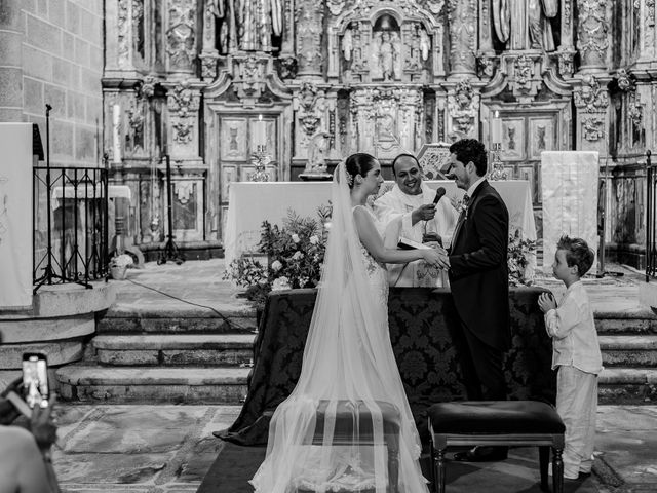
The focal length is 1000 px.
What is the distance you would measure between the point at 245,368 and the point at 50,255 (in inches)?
69.4

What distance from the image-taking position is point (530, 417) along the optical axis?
190 inches

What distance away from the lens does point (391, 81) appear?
1320cm

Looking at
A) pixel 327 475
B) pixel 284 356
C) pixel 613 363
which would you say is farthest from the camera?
pixel 613 363

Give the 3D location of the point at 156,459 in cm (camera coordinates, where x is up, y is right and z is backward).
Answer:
(-126, -101, -589)

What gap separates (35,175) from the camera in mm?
8609

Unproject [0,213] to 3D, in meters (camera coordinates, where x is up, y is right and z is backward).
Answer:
(0.25, -2.42, -7.36)

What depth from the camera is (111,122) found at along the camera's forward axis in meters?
12.2

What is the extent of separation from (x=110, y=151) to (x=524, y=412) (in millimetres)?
8336

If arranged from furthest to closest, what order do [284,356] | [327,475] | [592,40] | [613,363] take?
[592,40]
[613,363]
[284,356]
[327,475]

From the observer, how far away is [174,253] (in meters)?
12.7

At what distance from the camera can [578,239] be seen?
5625 mm

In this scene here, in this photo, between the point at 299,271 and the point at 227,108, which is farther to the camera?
the point at 227,108

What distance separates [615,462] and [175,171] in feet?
27.8

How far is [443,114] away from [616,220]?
2600 mm

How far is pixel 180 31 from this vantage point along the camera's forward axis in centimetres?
1303

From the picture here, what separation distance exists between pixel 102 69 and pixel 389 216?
6.75m

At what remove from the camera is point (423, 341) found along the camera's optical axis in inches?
248

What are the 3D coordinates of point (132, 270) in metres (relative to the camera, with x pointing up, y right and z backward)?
(-0.28, -2.26, -11.54)

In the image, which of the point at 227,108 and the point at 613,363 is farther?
the point at 227,108

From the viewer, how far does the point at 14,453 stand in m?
2.28

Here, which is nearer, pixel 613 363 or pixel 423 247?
pixel 423 247

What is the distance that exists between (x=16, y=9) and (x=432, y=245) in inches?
196
